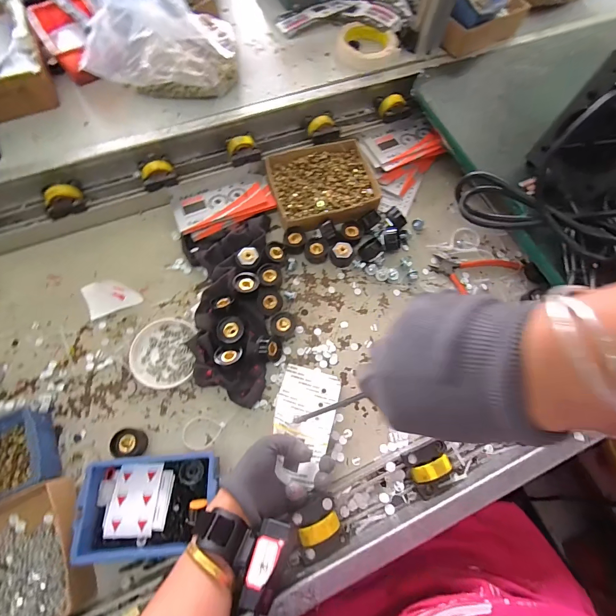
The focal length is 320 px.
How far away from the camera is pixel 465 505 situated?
0.34m

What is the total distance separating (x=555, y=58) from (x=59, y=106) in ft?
2.90

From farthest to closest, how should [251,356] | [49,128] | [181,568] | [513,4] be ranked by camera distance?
[513,4] > [49,128] > [251,356] > [181,568]

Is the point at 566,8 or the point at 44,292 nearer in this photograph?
the point at 44,292

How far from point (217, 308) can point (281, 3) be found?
0.63 m

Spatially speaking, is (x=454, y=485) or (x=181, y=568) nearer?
(x=181, y=568)

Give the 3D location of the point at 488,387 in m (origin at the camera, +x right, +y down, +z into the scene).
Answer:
(0.083, 0.037, 0.149)

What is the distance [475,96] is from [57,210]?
2.329 feet

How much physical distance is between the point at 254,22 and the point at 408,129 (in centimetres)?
36.0

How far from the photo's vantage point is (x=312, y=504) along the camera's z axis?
0.36 metres

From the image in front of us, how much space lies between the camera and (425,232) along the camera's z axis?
56.7 cm

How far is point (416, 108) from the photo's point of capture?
1.961 ft

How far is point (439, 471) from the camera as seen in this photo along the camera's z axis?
0.37 metres

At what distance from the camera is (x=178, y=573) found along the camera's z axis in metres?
0.30

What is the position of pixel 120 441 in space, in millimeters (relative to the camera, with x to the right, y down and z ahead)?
(-235, 167, 407)

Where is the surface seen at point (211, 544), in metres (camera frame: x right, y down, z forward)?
(-0.089, 0.219, 0.300)

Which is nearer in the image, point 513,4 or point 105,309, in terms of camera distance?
point 105,309

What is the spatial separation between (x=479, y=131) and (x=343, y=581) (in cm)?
63.1

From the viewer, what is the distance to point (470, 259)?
1.795 feet

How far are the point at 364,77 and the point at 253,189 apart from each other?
0.947ft

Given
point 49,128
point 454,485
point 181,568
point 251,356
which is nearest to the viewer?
point 181,568

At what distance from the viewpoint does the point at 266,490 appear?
34.7 centimetres

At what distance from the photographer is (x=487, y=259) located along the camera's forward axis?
21.49 inches
